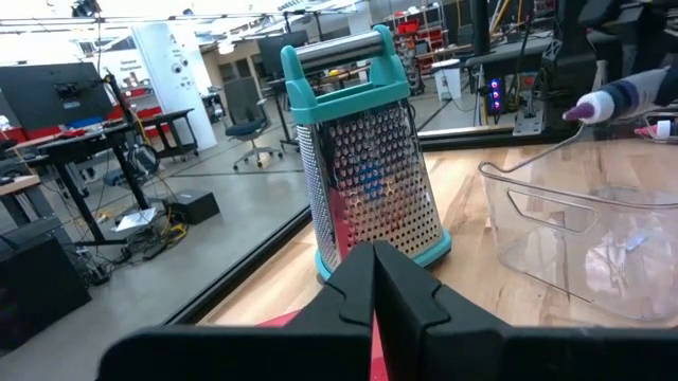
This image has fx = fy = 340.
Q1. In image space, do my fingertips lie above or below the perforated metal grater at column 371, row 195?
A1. Below

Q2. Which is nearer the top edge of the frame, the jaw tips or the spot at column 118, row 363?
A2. The jaw tips

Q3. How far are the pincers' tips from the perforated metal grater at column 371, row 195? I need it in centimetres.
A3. Approximately 22.6 centimetres

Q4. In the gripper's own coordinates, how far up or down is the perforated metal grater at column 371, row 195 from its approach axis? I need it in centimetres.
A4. Down: 6.0 centimetres

